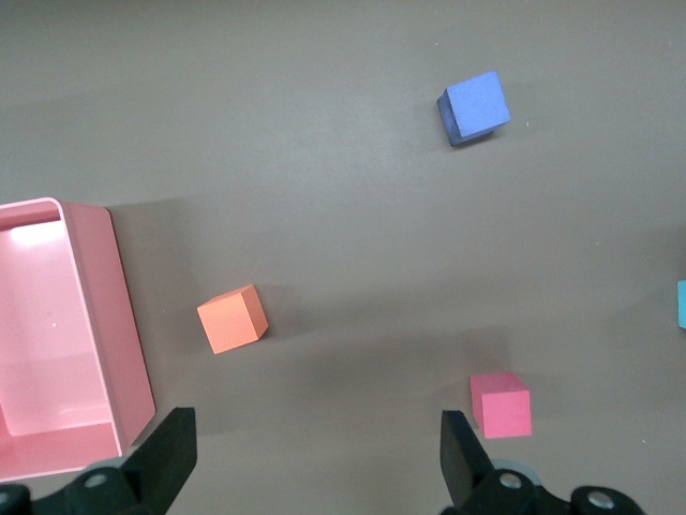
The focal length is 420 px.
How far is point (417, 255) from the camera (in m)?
0.55
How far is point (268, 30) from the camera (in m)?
0.52
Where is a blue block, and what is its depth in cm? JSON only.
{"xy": [473, 106], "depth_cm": 46.4}
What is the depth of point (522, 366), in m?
0.56
